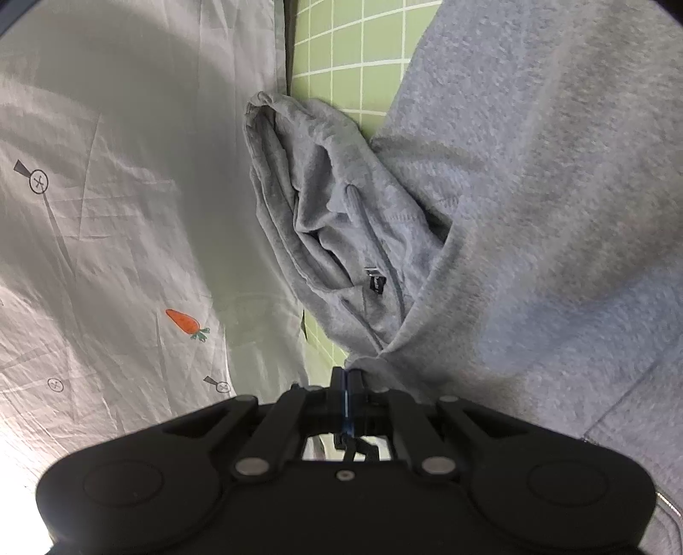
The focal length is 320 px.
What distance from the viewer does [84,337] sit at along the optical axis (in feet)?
1.005

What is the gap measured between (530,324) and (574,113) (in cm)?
9.0

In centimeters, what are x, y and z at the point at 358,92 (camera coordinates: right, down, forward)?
(0.8, -15.6, 20.6)

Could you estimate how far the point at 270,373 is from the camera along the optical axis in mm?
512

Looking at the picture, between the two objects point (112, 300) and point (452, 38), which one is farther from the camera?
point (112, 300)

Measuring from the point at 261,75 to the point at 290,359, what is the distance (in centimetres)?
42.5

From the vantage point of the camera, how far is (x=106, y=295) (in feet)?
1.015

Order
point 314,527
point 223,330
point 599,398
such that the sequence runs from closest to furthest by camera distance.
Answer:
1. point 314,527
2. point 599,398
3. point 223,330

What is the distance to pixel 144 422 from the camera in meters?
0.428

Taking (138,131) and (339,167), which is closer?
(339,167)

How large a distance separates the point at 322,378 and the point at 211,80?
43.6 centimetres

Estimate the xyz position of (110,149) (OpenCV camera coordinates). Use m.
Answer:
(-0.241, -0.151, 0.230)

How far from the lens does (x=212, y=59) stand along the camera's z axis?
240mm

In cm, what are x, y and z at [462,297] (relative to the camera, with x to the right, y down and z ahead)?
(5.9, 0.0, 15.5)

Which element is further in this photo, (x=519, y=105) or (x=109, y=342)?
(x=109, y=342)

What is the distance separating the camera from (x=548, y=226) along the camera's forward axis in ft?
0.346

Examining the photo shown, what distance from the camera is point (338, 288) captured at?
29.7 cm

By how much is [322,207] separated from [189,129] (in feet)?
0.587

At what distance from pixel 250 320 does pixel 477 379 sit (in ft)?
1.160

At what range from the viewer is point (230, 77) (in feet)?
0.868

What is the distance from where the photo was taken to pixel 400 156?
0.572 ft

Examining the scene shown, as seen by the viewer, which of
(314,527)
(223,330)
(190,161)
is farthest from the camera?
(223,330)

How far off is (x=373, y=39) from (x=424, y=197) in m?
0.129
